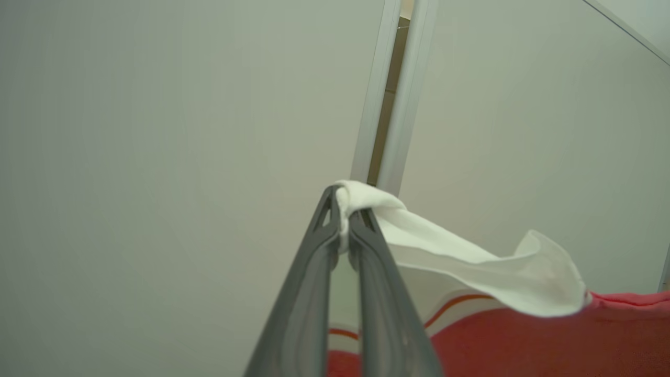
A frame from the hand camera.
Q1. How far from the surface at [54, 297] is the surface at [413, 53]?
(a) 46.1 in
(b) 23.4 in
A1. b

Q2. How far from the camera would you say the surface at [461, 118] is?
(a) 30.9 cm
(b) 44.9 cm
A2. b

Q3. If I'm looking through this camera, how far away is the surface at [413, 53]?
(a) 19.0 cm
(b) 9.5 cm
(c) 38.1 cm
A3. c

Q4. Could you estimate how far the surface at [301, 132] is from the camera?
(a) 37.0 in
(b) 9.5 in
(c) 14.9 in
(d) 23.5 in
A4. c

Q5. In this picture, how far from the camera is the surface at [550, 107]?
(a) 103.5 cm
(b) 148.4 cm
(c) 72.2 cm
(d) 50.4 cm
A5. d

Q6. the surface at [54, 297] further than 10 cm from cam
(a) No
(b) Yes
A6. b

